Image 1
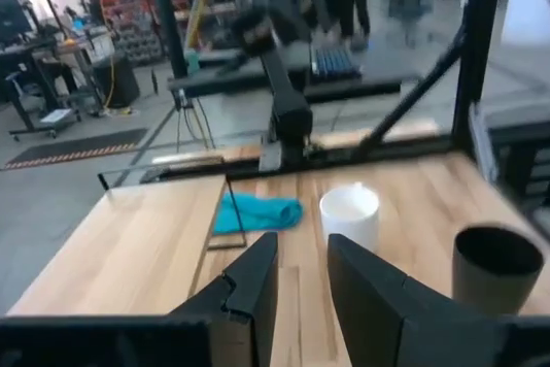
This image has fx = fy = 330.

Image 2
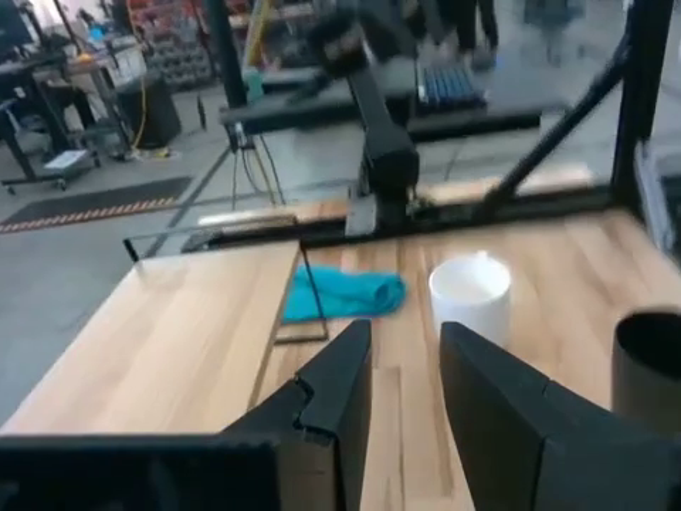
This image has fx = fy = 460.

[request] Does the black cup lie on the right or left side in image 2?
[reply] right
